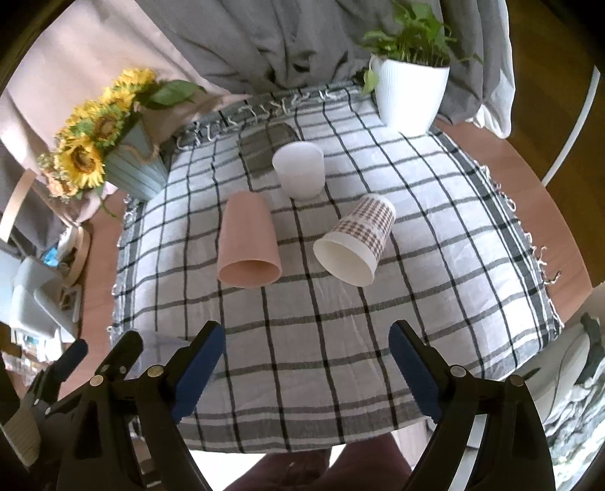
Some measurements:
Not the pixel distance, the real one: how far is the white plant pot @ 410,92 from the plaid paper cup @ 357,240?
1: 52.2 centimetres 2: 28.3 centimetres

2: 28.3 centimetres

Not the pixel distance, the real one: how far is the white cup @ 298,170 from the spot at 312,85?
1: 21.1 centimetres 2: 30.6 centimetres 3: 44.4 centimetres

2: 30.6 centimetres

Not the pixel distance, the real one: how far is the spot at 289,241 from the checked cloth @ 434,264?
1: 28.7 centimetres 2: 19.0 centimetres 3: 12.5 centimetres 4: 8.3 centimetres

2: 19.0 centimetres

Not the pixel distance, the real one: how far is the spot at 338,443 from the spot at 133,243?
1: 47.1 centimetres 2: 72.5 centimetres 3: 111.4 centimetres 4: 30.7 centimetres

1: 47.1 centimetres

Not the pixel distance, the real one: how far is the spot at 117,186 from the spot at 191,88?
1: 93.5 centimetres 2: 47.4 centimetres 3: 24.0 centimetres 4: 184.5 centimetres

3: 24.0 centimetres

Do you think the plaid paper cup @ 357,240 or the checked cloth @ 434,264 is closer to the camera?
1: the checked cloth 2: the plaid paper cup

2: the plaid paper cup

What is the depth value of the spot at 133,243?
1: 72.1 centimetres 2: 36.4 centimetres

2: 36.4 centimetres

